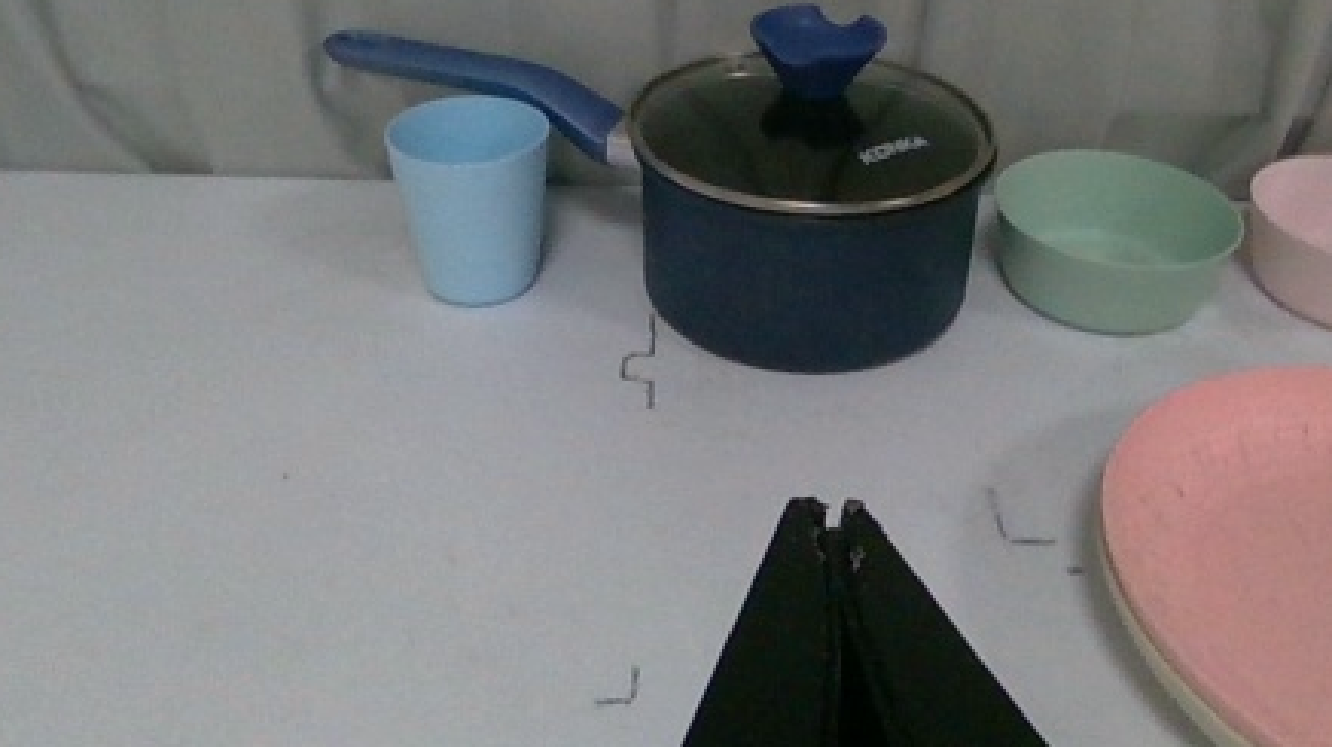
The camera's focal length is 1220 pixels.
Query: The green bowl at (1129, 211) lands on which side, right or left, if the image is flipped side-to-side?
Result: left
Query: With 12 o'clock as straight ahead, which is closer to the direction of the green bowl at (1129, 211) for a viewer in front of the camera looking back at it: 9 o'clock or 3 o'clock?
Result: 9 o'clock
